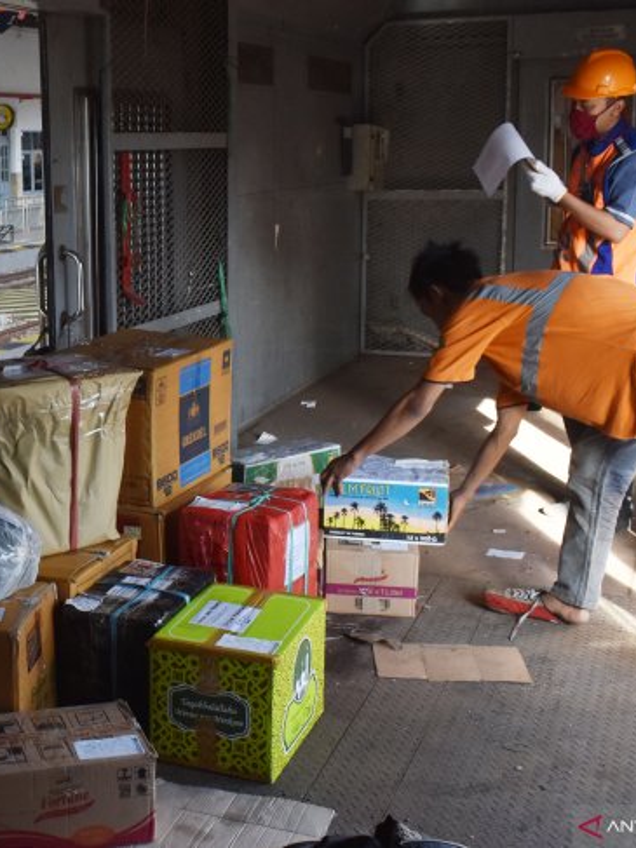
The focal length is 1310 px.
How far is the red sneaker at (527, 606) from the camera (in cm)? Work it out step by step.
Edge pixels: (480, 597), (563, 620)
True size across the view: about 33.7 cm
Size in the image = sqrt((563 - 480)^2 + (620 - 597)^2) = 86 px
Distance from the camera = focal length * true size / size in the image = 1310 * 33.7 / 86 = 513.3 cm
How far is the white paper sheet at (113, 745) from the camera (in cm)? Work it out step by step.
Edge pixels: (74, 751), (143, 743)
True size across the view: about 17.8 cm
Size in the image = sqrt((143 - 74)^2 + (751 - 743)^2) = 69 px
Distance from the camera = focal length * true size / size in the image = 1310 * 17.8 / 69 = 337.9 cm
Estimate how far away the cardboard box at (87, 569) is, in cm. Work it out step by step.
Edge pixels: (37, 580), (137, 554)
True size across the view: about 32.2 cm
Size in the image = sqrt((137 - 37)^2 + (580 - 554)^2) = 103 px
Distance from the camera = focal length * true size / size in the image = 1310 * 32.2 / 103 = 409.5 cm
